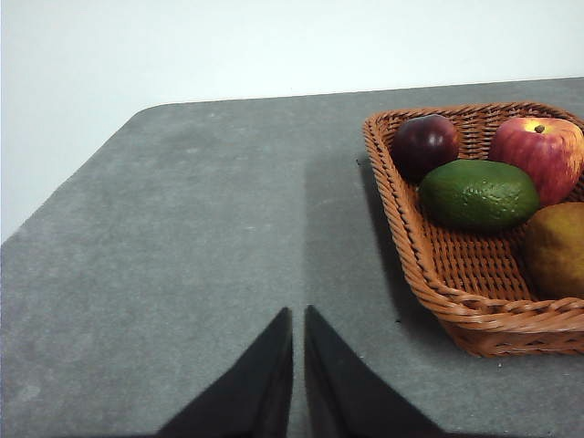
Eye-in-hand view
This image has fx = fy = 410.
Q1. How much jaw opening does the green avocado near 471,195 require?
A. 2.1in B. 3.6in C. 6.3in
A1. A. 2.1in

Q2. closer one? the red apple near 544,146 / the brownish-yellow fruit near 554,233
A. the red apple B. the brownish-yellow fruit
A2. B. the brownish-yellow fruit

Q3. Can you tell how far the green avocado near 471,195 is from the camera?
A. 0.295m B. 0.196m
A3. A. 0.295m

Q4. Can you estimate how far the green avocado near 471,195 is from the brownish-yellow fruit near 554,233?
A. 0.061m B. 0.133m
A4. A. 0.061m

